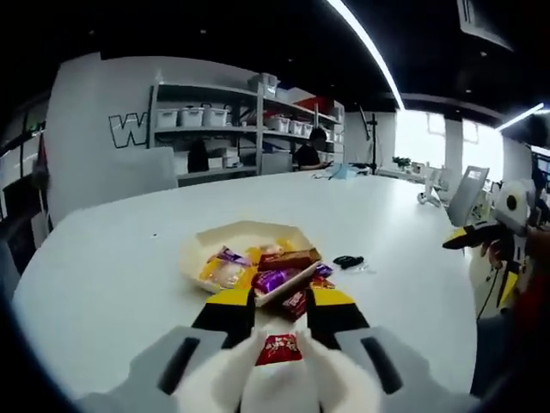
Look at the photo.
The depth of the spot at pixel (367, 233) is 38.2 cm.
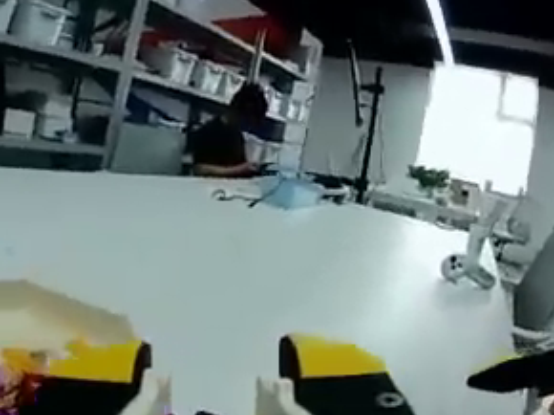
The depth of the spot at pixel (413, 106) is 525.9 cm.
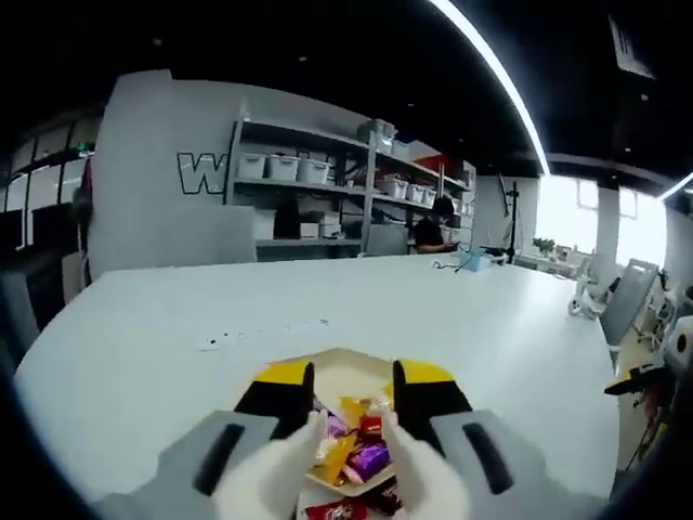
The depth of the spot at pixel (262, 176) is 195.6 cm.
